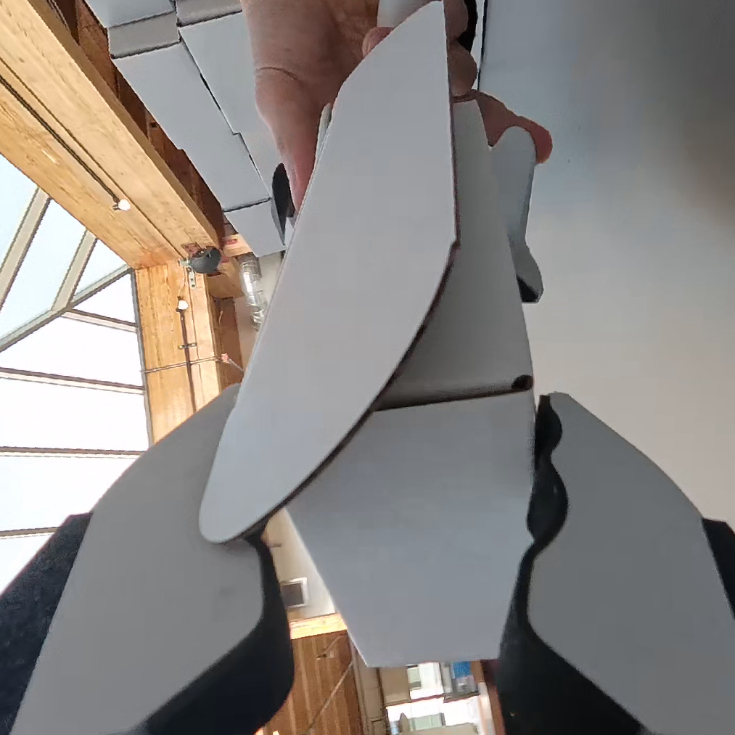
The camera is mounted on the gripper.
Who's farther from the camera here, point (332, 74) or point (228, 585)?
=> point (332, 74)
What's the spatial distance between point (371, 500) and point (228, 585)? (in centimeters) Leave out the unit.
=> 5.3
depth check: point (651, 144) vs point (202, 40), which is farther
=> point (202, 40)
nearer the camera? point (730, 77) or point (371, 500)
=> point (371, 500)
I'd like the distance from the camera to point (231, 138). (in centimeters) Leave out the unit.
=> 55.5
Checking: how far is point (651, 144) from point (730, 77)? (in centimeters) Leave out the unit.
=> 5.6
